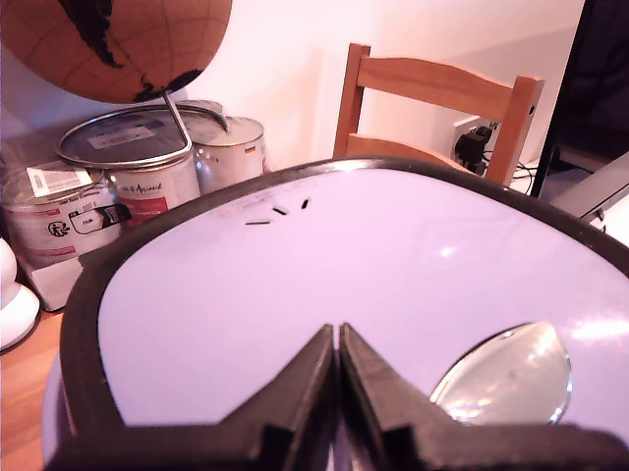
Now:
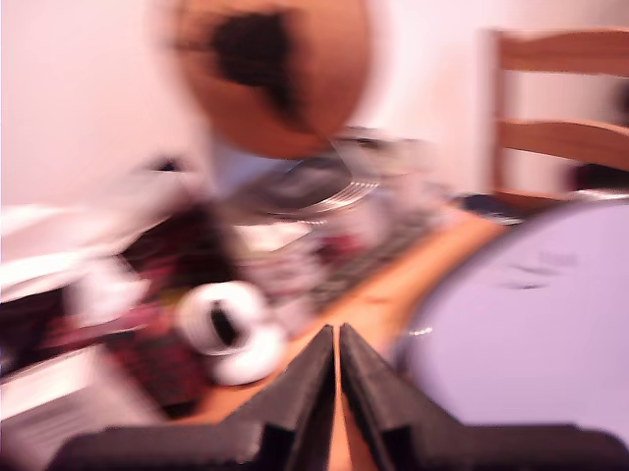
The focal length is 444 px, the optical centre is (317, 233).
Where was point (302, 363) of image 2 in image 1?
on the gripper
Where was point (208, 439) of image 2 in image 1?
on the gripper
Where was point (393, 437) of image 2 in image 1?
on the gripper
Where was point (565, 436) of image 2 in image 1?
on the gripper
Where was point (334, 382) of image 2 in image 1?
on the gripper
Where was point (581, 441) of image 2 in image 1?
on the gripper
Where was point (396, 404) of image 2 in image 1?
on the gripper
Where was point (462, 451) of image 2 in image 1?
on the gripper
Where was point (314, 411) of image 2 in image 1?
on the gripper
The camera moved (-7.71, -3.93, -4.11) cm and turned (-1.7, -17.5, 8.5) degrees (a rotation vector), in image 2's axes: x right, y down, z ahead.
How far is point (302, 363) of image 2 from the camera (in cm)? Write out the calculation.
In image 1: it moves with the camera, so can't triangulate
Depth ≈ 10.4 cm
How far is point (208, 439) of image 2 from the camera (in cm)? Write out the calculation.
In image 1: it moves with the camera, so can't triangulate
Depth ≈ 5.6 cm
